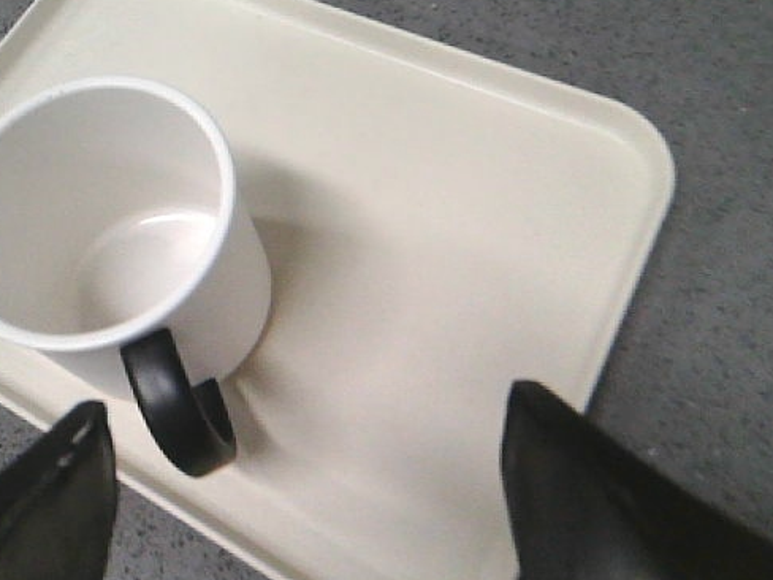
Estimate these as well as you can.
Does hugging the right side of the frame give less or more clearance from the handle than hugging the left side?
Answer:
more
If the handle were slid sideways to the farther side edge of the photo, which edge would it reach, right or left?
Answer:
right
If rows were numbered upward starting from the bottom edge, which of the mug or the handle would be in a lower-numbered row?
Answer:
the handle
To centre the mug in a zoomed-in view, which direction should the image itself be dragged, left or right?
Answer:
right
